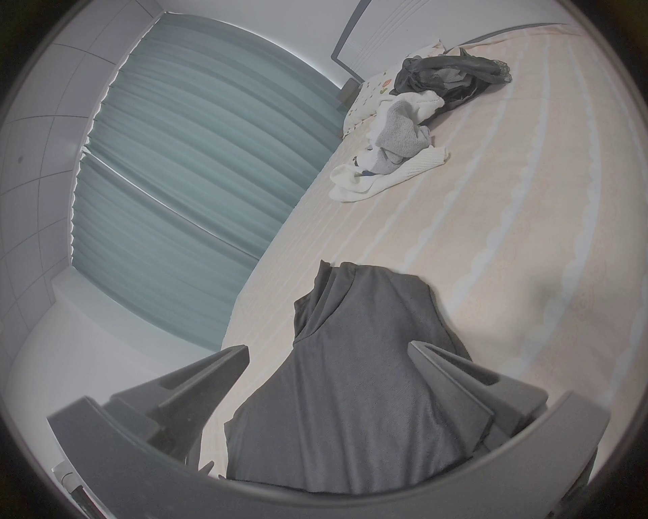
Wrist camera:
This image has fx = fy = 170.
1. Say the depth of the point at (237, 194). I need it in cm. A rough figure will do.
135 centimetres
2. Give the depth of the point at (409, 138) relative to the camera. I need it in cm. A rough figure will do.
23 centimetres
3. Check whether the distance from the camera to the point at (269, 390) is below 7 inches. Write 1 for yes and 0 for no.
0
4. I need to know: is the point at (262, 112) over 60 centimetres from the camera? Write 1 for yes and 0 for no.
1
